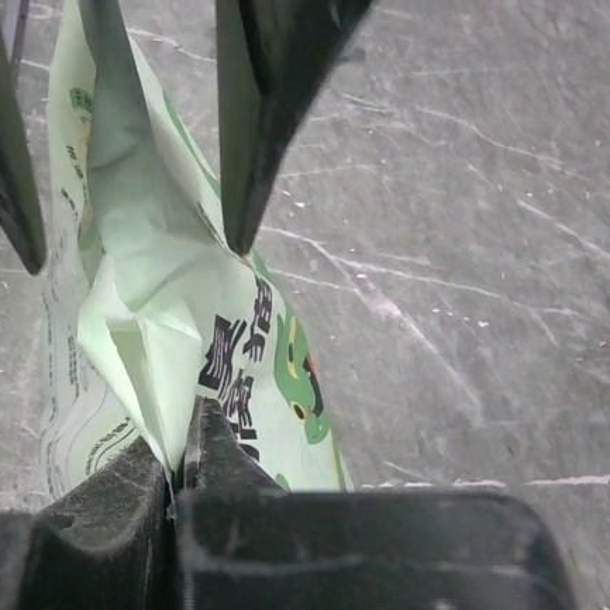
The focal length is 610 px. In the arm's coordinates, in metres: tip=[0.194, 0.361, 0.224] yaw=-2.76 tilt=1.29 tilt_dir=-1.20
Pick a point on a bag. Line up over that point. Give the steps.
Bag: pixel (175, 330)
Going straight down, the gripper lands at: (194, 412)
Gap right in the picture ≈ -0.004 m
Gap up in the picture ≈ 0.006 m
Picture right, in the arm's axes = (cos(yaw), sin(yaw)) = (cos(-2.76), sin(-2.76)) = (-0.928, -0.372)
Picture up, in the arm's axes = (-sin(yaw), cos(yaw)) = (0.372, -0.928)
Move = gap right × picture right + gap up × picture up = -0.004 × (-0.928, -0.372) + 0.006 × (0.372, -0.928) = (0.006, -0.004) m
New position = tip + move = (0.194, 0.361) + (0.006, -0.004) = (0.200, 0.357) m
Length of the move = √(0.006² + (-0.004)²) = 0.007 m
Lined up before the move (within 0.02 m)? 0.007 < 0.02, so yes
